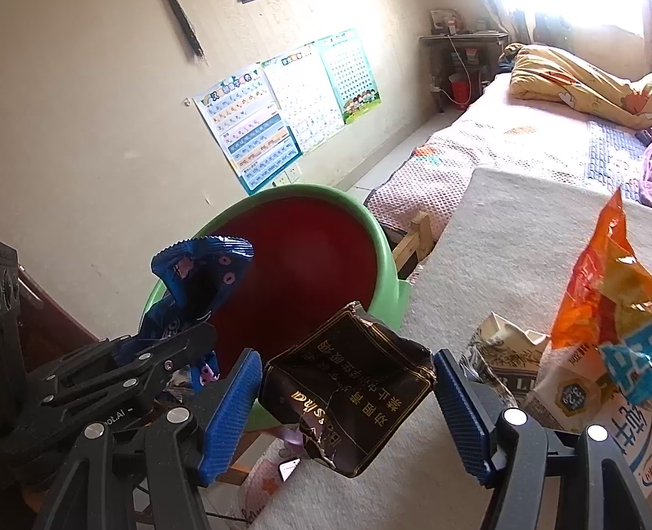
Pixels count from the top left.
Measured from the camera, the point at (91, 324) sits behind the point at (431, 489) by 36.1 inches.
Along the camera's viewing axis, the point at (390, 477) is 6.1 inches out.
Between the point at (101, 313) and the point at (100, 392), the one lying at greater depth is the point at (101, 313).
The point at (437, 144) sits 40.1 inches from the camera.
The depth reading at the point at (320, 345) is 4.2 inches.
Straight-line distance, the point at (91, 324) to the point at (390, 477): 55.7 inches.
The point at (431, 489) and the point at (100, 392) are 7.2 inches apart.
